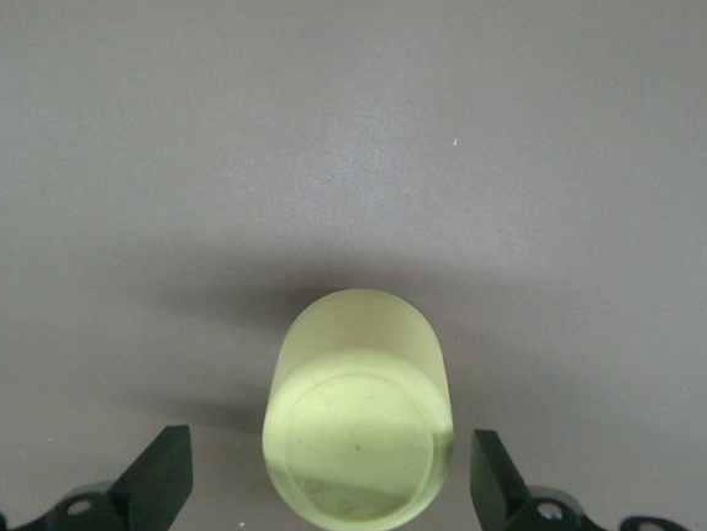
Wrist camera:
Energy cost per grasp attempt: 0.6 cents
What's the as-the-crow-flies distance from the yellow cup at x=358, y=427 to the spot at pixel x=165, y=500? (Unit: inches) Approx. 2.2 in
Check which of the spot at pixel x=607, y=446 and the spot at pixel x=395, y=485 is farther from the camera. The spot at pixel x=607, y=446
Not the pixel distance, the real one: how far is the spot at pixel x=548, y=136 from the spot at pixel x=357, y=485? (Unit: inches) Approx. 6.6 in
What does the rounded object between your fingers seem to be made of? Plastic, by the look of it
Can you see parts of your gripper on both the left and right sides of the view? Yes, dark gripper parts show on both sides.
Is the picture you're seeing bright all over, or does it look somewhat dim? Somewhat dim
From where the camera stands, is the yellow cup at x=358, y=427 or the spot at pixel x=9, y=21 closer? The yellow cup at x=358, y=427
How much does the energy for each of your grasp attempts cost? 0.6 cents
